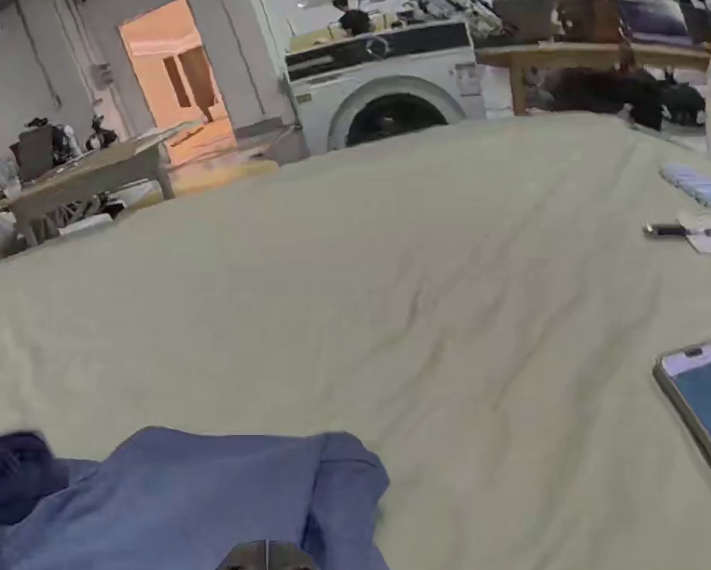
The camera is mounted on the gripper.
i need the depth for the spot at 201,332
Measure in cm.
41.0cm
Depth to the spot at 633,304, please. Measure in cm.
31.8cm
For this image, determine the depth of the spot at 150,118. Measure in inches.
223.2in
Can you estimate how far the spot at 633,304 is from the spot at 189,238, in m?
0.645m
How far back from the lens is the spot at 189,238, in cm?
70.2cm
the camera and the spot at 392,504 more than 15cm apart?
Yes
